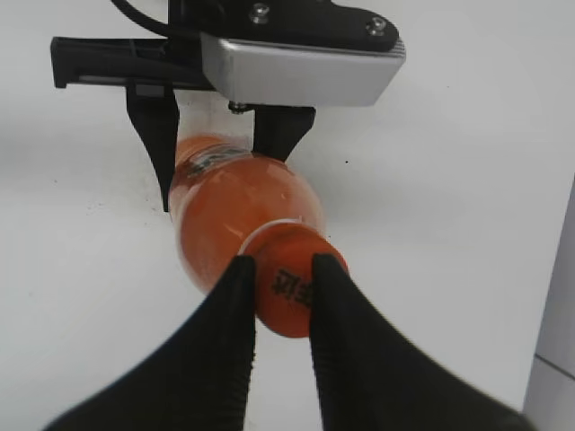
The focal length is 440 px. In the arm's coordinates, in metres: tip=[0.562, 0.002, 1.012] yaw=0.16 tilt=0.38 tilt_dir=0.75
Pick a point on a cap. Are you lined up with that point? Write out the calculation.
Cap: at (287, 296)
Where the gripper would land: (285, 291)
Offset right in the picture ≈ -0.003 m
Offset up in the picture ≈ 0.002 m
Picture right, in the arm's axes = (cos(yaw), sin(yaw)) = (cos(0.16), sin(0.16)) = (0.987, 0.159)
Picture up, in the arm's axes = (-sin(yaw), cos(yaw)) = (-0.159, 0.987)
Move = offset right · picture right + offset up · picture up = -0.003 · (0.987, 0.159) + 0.002 · (-0.159, 0.987) = (-0.003, 0.001) m
New position = tip + move = (0.562, 0.002) + (-0.003, 0.001) = (0.559, 0.003) m
Length of the move = √((-0.003)² + 0.001²) = 0.003 m
Lined up (within 0.02 m)? 0.003 < 0.02, so yes
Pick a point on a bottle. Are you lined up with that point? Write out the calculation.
Bottle: at (234, 215)
Where the gripper would land: (285, 291)
Offset right in the picture ≈ -0.008 m
Offset up in the picture ≈ 0.014 m
Picture right, in the arm's axes = (cos(yaw), sin(yaw)) = (cos(0.16), sin(0.16)) = (0.987, 0.159)
Picture up, in the arm's axes = (-sin(yaw), cos(yaw)) = (-0.159, 0.987)
Move = offset right · picture right + offset up · picture up = -0.008 · (0.987, 0.159) + 0.014 · (-0.159, 0.987) = (-0.010, 0.013) m
New position = tip + move = (0.562, 0.002) + (-0.010, 0.013) = (0.552, 0.015) m
Length of the move = √((-0.010)² + 0.013²) = 0.016 m
Lined up (within 0.02 m)? 0.016 < 0.02, so yes
